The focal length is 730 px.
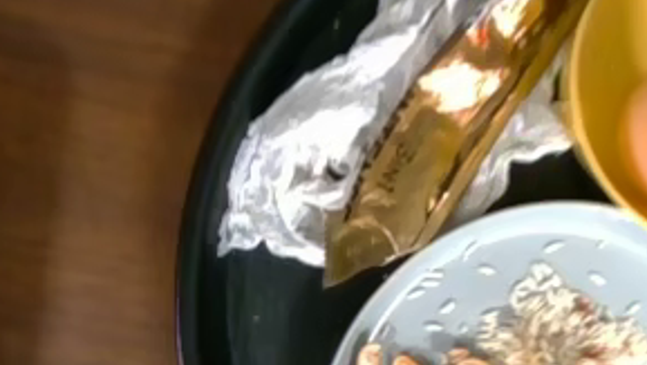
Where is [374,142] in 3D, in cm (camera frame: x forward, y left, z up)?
(25.7, -1.9, 1.4)

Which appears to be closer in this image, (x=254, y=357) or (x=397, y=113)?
(x=397, y=113)

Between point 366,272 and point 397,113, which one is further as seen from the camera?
point 366,272

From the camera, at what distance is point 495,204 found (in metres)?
0.281

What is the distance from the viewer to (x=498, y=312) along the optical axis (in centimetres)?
28.2

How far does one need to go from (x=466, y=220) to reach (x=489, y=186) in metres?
0.016

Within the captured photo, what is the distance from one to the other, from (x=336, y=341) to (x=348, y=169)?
2.85 inches

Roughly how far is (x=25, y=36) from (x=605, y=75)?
0.214 meters

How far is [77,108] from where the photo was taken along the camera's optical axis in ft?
0.933

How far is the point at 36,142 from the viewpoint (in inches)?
11.22

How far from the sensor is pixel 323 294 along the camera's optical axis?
28.6 centimetres

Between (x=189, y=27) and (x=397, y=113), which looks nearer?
(x=397, y=113)

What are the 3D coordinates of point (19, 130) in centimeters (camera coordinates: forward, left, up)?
(28.5, 11.0, 1.9)

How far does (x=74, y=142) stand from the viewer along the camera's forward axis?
28.5cm

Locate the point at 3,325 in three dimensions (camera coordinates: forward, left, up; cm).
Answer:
(28.9, 11.7, -5.3)

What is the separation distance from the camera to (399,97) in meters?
0.256

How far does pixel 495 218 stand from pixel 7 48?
190 mm

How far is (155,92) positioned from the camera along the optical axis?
0.934ft

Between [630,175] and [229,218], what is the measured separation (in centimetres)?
14.7

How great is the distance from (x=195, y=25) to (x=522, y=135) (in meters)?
0.130

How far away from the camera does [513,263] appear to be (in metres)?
0.281
